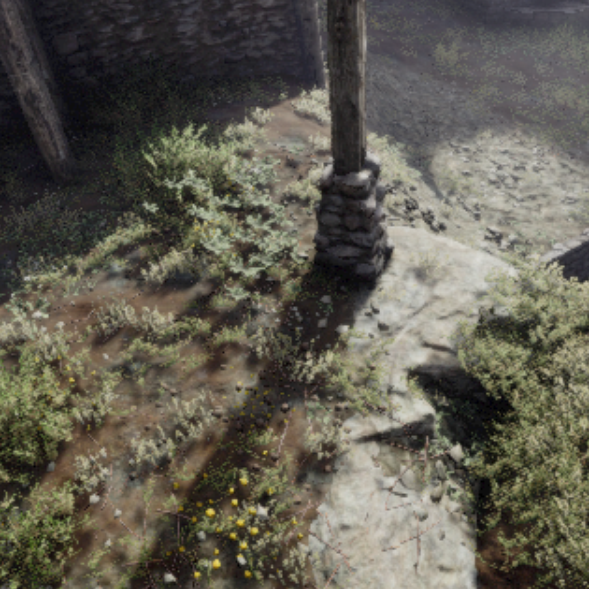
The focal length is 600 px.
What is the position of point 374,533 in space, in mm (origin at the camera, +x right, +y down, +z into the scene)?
(627, 1881, 4598)

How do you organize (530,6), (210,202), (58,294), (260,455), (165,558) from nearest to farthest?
(165,558) < (260,455) < (58,294) < (210,202) < (530,6)

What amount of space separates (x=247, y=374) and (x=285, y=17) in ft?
26.5

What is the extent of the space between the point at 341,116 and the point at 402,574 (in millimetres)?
4117

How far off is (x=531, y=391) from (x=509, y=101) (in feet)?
34.2

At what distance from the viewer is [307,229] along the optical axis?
7661 millimetres

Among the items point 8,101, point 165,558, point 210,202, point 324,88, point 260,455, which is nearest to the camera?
point 165,558

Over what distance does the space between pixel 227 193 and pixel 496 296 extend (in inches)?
156

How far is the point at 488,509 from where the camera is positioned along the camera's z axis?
16.7ft

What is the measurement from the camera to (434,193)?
37.9 ft

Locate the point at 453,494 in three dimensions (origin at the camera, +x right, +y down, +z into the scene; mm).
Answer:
(1399, 1773, 5202)

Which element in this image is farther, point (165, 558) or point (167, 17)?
point (167, 17)

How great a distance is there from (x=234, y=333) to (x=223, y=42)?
7118mm

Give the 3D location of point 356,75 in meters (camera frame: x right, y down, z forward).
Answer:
(0.56, -1.99, 5.59)

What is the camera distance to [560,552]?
433 centimetres

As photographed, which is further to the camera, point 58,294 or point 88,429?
point 58,294

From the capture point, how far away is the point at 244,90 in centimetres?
1109

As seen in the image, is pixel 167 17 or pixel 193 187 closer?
pixel 193 187

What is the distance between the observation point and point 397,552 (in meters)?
4.53

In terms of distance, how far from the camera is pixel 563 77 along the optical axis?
50.6ft

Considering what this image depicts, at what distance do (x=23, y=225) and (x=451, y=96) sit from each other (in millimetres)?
10518

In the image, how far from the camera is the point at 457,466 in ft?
18.0

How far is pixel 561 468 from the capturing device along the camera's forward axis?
15.9ft
